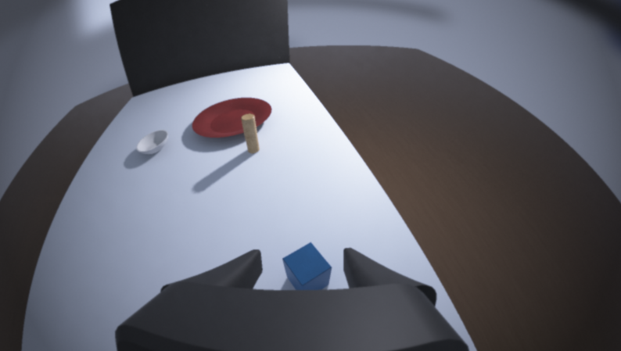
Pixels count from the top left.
is the bowl at (152, 141) behind point (296, 259) depth-wise
Answer: Yes.
How far off is point (195, 195) from whoever took this picture? Roughly is fine.
Answer: About 0.37 metres.
Now determine: the block at (307, 269) or the plate at (230, 116), which is farther from the camera?
Answer: The plate.
Quick one: depth of point (188, 232)? Roughly is fine.
Answer: About 0.31 metres.
Is point (540, 288) nearer to the point the photo was taken from than the cylinder at (250, 133)?
Answer: No.
If you stretched a string from the block at (307, 269) straight to the bowl at (152, 141), how long would it be? Roughly is fine.
Answer: About 0.51 metres.
Do you think point (108, 313) or point (294, 103) is closer to the camera?
Answer: Point (108, 313).
